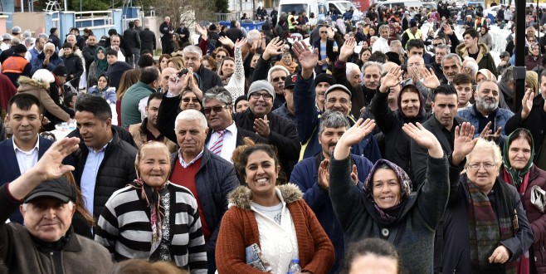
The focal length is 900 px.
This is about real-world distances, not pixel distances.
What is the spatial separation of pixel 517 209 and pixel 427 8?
43.7 metres

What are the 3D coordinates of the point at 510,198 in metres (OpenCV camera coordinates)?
(1.65, 0.42, 6.21)

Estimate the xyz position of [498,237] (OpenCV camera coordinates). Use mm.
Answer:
(1527, 683, 6078)

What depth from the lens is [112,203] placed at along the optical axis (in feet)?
17.6

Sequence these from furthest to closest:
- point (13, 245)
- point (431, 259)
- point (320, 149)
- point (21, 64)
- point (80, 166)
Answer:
point (21, 64), point (320, 149), point (80, 166), point (431, 259), point (13, 245)

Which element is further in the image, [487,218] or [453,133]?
[453,133]

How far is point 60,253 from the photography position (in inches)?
174

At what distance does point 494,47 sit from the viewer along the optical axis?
83.7 feet

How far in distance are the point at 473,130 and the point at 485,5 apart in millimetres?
63480

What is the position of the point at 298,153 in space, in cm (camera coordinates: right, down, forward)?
(22, 14, 767)

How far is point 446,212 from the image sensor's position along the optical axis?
6.18 meters

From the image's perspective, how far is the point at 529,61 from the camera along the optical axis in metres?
17.5

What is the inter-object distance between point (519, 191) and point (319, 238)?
2.13 metres

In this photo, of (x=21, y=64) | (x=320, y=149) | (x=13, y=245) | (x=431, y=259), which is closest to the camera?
(x=13, y=245)

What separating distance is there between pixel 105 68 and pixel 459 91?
9.43 m

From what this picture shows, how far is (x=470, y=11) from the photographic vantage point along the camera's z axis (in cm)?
4734

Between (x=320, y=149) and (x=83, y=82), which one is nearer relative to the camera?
(x=320, y=149)

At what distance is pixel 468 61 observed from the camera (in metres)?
11.8

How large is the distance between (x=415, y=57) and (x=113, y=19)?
93.4 feet

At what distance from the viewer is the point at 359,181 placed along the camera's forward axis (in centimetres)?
607

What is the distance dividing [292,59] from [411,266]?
8.34 meters

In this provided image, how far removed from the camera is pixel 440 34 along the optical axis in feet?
61.8

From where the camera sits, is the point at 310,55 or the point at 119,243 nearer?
the point at 119,243
